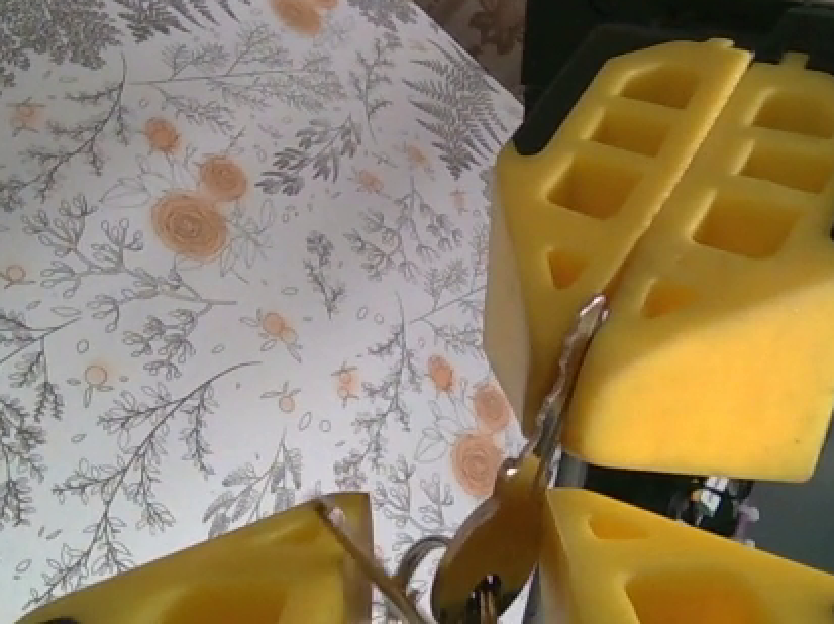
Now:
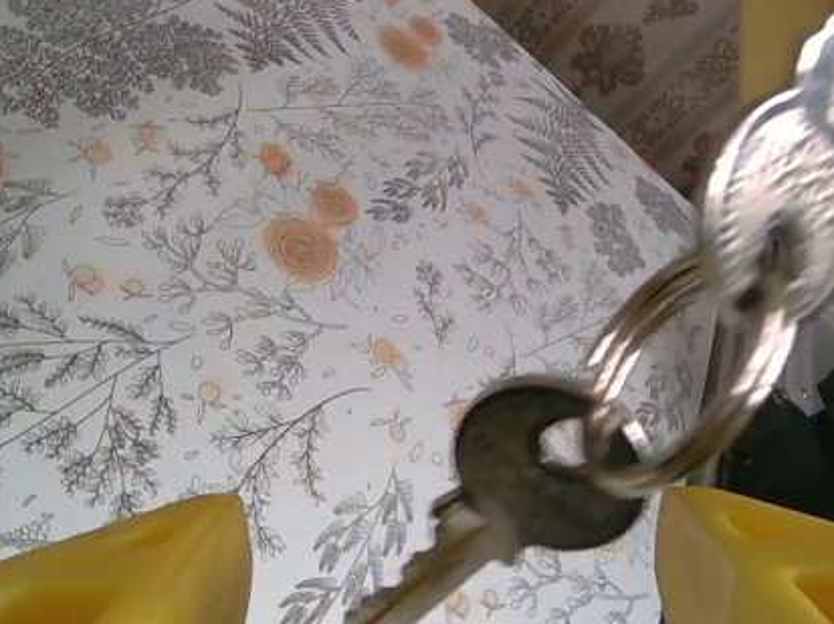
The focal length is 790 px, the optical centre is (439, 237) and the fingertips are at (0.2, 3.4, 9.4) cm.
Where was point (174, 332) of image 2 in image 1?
[58, 317]
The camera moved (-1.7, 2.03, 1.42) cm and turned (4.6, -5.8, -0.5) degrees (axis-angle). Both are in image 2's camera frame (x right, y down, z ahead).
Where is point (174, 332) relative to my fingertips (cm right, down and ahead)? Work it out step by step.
Same point in image 1: (58, 317)
Lens distortion: small
Without the rotation = (58, 317) rotated by (-4.6, 5.8, 0.5) degrees = (148, 374)
Disparity in y = 374 - 332 = 42 px
Pixels from centre = 374 - 237 = 137 px
Depth = (focal length * move down - pixels from centre * move ahead) / disparity = (790 * 2.03 - 137 * 1.42) / 42 = (1603.7 - 194.54) / 42 = 1409.16 / 42 = 33.6 cm
Right of the camera = (x - centre x) * depth / focal length = (174 - 439) * 33.6 / 790 = -11.3 cm
Down from the camera = (y - centre y) * depth / focal length = (332 - 237) * 33.6 / 790 = 4.0 cm
From the fingertips = (right, down, depth) - fingertips = (-11.3, 4.0, 33.6) - (0.2, 3.4, 9.4) = (-11.5, 0.6, 24.2) cm
Would closing now pinch that exact spot? no
